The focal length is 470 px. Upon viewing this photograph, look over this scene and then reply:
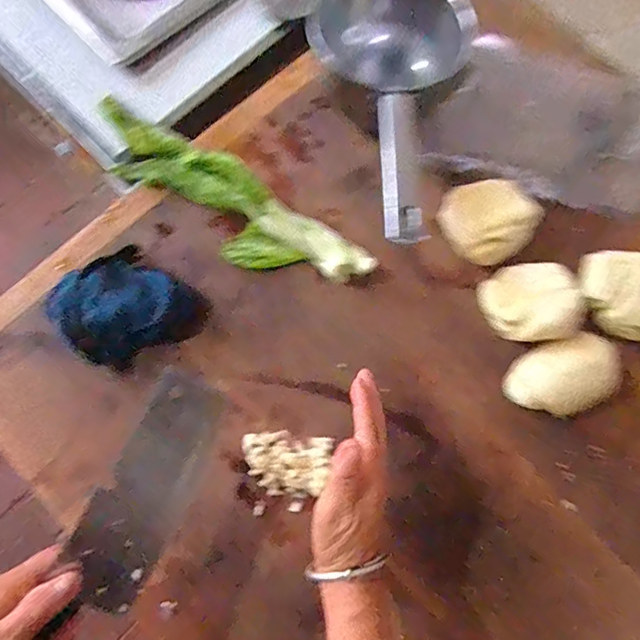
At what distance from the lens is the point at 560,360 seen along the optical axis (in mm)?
424

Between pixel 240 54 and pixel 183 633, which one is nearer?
pixel 183 633

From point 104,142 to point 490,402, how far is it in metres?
0.477

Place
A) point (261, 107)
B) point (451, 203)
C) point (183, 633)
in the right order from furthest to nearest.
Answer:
point (261, 107) > point (451, 203) > point (183, 633)

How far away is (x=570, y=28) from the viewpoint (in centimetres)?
54.8

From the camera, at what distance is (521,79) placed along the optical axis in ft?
1.771

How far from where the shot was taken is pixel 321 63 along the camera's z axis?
1.550 ft

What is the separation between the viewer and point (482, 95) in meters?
0.539

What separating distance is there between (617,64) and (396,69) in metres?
0.255

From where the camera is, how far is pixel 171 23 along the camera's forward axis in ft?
1.723

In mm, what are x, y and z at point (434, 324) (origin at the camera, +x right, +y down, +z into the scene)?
(113, 4, 467)

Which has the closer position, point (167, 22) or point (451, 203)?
point (451, 203)

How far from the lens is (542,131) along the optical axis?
1.756ft

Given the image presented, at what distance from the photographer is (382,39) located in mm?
492

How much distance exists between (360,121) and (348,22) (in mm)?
92

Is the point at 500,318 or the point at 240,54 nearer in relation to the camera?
the point at 500,318

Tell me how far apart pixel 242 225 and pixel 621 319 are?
36.6cm

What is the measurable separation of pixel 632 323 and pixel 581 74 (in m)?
0.301

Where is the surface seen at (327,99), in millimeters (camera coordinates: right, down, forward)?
(8, -235, 505)

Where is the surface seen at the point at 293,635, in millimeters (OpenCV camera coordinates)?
(-22, 267, 399)

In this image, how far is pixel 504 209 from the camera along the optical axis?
44.1 centimetres

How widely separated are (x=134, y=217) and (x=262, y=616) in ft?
1.284

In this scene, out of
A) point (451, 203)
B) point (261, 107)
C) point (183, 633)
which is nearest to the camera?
point (183, 633)
